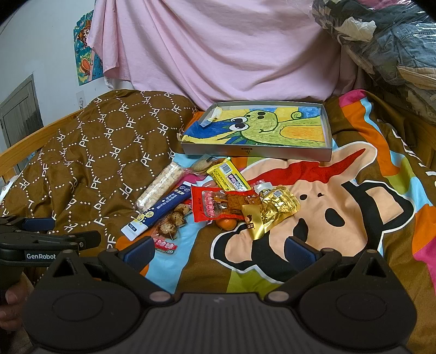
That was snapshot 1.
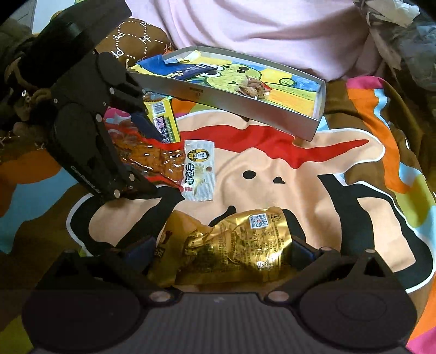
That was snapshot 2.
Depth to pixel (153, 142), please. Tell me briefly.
The camera is 22.8 centimetres from pixel (153, 142).
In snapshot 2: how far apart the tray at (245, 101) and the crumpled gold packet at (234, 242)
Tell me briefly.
Around 20.0 centimetres.
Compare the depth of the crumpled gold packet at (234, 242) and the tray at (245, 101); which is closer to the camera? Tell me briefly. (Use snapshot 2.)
The nearer one is the crumpled gold packet.
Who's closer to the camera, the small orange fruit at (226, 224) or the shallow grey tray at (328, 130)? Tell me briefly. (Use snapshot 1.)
Looks like the small orange fruit.
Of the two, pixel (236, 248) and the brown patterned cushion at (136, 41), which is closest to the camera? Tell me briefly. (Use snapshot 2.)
Pixel (236, 248).
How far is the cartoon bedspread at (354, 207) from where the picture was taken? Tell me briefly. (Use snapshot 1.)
Somewhere near 25.7 centimetres.
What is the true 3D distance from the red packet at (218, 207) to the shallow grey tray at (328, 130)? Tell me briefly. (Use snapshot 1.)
About 31.4 centimetres.
